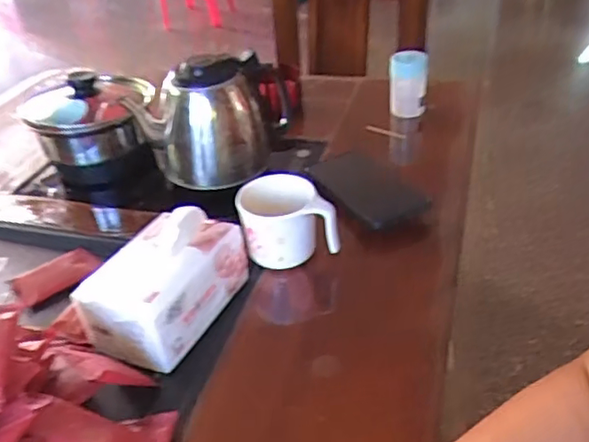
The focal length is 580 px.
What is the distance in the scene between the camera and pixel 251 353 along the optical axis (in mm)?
517

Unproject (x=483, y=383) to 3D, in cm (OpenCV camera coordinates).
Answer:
(43.8, 37.7, 135.2)

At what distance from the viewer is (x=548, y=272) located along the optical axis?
166.3cm

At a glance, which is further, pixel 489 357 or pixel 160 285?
pixel 489 357

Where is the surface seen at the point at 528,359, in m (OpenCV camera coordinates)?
(0.565, 0.333, 1.412)

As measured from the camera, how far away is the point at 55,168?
2.368ft

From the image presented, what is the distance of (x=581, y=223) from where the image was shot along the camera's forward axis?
1.827 meters

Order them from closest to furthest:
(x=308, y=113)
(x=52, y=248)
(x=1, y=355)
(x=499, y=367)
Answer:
(x=1, y=355) < (x=52, y=248) < (x=308, y=113) < (x=499, y=367)

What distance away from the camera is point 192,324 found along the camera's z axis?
51.5 centimetres

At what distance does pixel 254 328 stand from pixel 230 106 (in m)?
0.294

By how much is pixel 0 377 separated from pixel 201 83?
372mm

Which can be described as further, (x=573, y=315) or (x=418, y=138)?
(x=573, y=315)

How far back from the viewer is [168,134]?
692 mm

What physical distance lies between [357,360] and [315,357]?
0.118ft

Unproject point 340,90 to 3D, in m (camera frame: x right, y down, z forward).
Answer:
(0.076, -0.216, 0.972)

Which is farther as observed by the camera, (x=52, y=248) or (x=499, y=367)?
(x=499, y=367)

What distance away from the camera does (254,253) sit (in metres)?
0.579

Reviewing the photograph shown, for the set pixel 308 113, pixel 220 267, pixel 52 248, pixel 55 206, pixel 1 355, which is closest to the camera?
pixel 1 355

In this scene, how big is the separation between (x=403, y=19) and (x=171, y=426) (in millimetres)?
1427

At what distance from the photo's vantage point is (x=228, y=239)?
0.544m

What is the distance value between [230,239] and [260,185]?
7.3 centimetres

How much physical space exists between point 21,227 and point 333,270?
14.48 inches

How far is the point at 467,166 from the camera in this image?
747 millimetres
